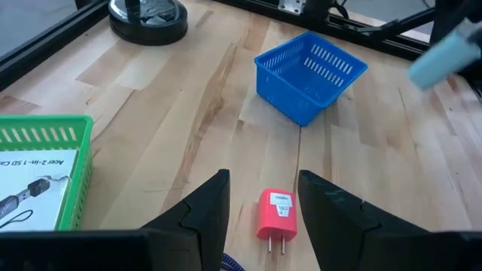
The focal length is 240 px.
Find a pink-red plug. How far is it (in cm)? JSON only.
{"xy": [275, 215], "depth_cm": 21.3}
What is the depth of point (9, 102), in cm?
26.9
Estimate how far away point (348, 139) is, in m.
0.343
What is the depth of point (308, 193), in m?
0.093
